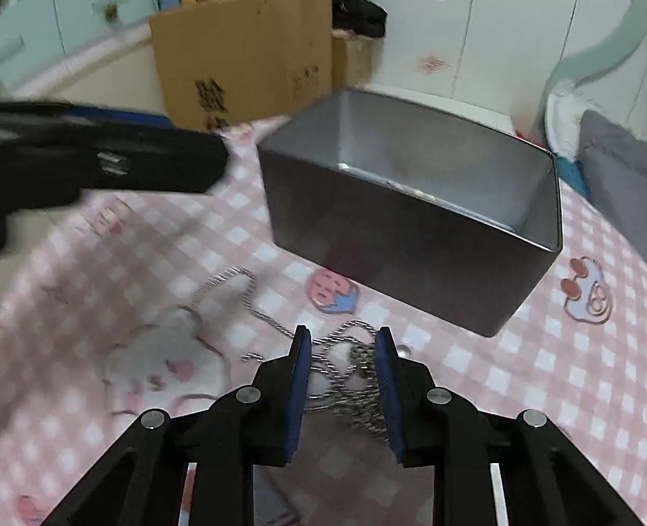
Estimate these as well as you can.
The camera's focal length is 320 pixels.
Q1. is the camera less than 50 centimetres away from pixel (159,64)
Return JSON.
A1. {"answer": false}

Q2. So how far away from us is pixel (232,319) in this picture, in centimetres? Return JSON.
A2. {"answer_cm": 15.7}

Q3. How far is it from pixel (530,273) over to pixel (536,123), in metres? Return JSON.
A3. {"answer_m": 1.323}

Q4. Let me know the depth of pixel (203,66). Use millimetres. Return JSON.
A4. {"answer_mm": 680}

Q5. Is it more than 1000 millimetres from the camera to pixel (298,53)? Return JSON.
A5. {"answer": false}

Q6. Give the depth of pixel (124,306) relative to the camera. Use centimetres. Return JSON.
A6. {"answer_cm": 16.0}

